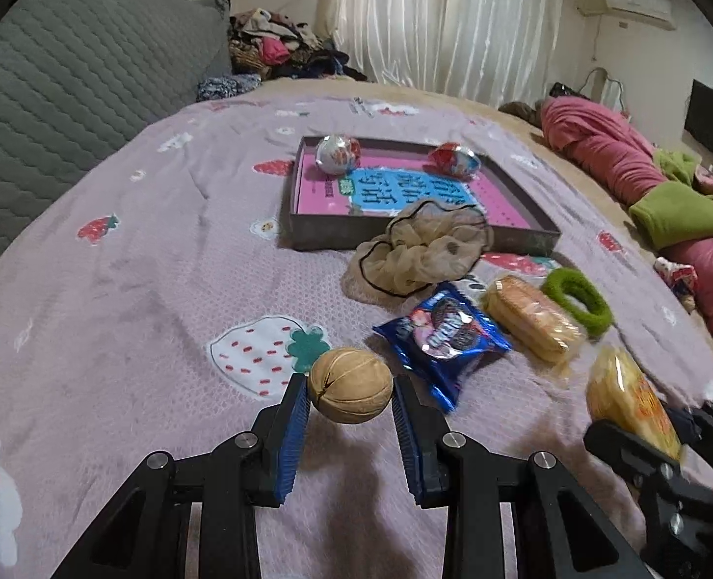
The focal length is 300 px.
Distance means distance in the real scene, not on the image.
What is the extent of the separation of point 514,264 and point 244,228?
0.893ft

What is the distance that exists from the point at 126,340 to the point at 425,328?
20.1 centimetres

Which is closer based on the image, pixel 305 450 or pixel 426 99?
pixel 305 450

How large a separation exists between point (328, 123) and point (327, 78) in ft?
4.405

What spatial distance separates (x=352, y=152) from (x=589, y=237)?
365 millimetres

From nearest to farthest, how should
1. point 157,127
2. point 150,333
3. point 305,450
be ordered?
point 305,450, point 150,333, point 157,127

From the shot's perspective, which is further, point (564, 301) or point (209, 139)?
point (209, 139)

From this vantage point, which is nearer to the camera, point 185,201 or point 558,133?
point 185,201

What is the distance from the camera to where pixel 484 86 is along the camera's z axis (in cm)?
216.7

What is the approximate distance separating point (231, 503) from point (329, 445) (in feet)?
0.304

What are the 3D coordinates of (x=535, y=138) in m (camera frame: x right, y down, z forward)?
(0.669, -0.577, 0.891)

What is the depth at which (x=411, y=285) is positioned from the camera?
20.9 centimetres

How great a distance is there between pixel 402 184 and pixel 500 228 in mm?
148

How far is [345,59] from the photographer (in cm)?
171.5

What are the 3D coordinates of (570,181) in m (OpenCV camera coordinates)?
(0.513, -0.265, 0.560)

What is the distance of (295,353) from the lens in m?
0.178

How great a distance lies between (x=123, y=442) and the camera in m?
0.115

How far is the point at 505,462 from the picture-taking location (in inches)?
2.62

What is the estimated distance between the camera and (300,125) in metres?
0.514

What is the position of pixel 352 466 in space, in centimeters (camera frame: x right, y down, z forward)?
(-0.2, 8.6, 13.0)

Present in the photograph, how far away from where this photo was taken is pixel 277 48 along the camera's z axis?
4.002 ft

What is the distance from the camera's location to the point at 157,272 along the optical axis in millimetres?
214

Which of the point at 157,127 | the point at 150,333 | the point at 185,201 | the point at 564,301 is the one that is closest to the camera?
the point at 150,333
